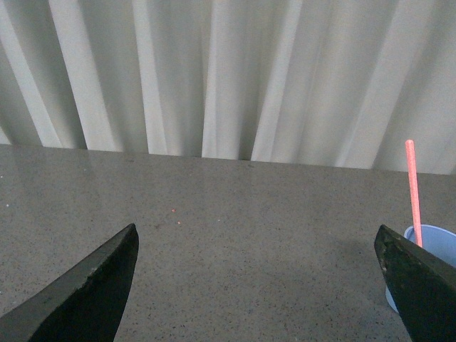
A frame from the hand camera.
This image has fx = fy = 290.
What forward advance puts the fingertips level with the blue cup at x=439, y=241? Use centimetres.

~18 cm.

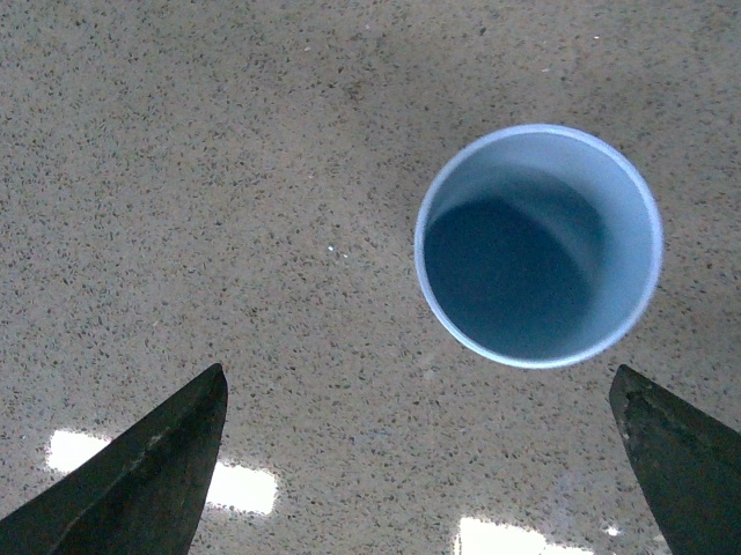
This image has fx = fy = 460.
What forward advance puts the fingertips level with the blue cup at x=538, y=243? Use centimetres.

~14 cm.

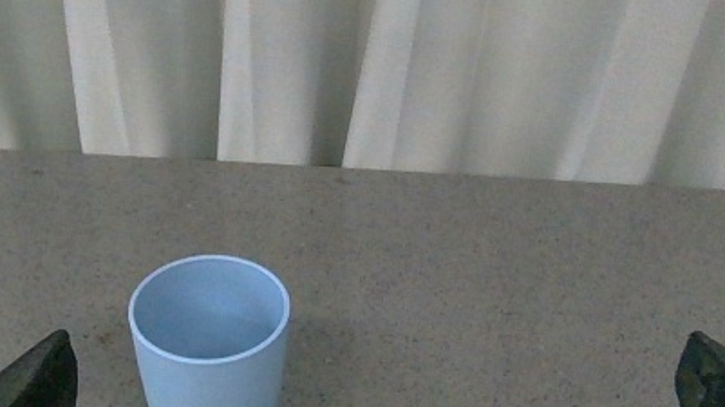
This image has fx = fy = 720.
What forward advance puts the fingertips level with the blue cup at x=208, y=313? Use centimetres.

~24 cm.

